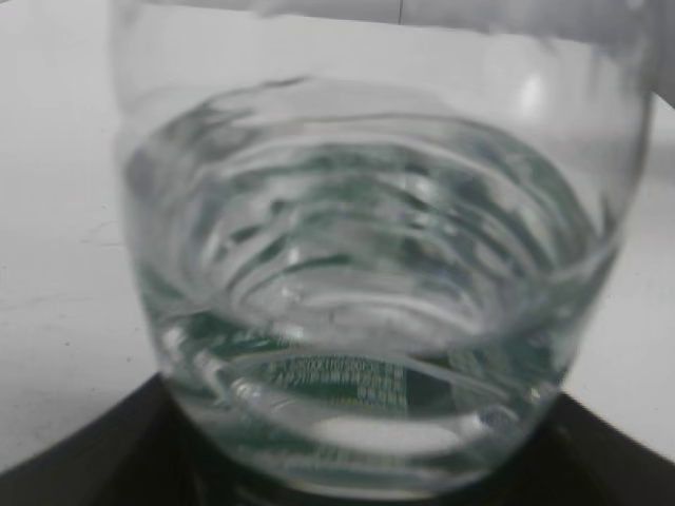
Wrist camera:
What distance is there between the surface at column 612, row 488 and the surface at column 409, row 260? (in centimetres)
~14.3 centimetres
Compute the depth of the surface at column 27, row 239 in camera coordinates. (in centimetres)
~20.7 centimetres
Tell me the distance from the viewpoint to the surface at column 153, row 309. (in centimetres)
~17.9 centimetres
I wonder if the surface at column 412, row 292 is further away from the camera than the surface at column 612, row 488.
Yes
